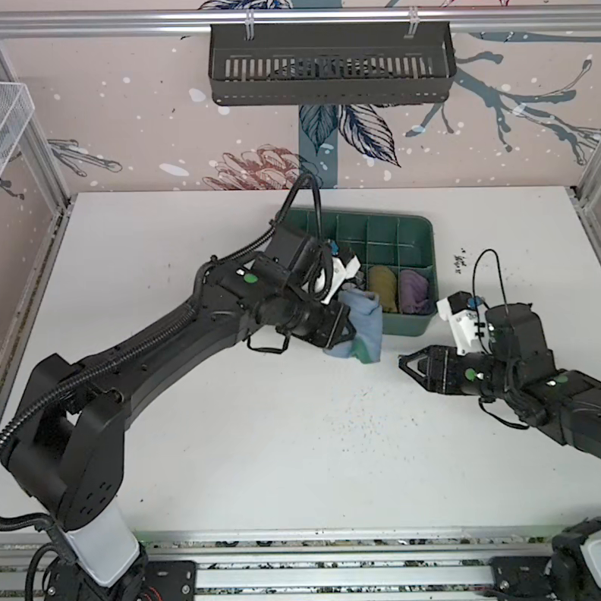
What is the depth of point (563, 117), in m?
1.126
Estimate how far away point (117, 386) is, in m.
0.470
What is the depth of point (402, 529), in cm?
81.2
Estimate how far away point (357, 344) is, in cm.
80.6
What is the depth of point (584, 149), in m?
1.193
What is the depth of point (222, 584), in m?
0.762
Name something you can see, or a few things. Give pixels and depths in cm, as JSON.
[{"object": "black hanging wire basket", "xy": [280, 63], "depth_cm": 107.5}]
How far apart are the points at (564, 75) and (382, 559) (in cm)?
90.2
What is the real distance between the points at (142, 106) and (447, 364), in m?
0.760
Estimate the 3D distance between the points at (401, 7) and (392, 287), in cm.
48.7
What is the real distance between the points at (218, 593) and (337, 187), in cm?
80.9
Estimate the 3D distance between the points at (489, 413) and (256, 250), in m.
0.392
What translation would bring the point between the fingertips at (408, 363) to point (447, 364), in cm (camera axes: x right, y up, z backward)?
3.2, 2.2, 10.2
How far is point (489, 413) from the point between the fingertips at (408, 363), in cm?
14.7
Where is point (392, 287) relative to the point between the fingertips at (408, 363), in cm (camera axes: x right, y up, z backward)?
-0.2, 10.9, -13.2
